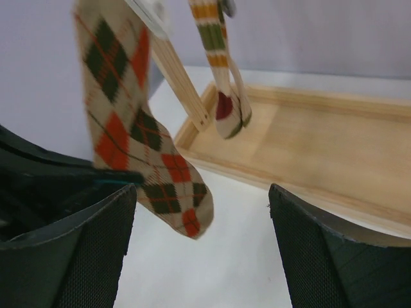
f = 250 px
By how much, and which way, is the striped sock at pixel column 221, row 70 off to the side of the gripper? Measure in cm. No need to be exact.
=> right by 3
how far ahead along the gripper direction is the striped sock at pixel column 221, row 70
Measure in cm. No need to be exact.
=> 22
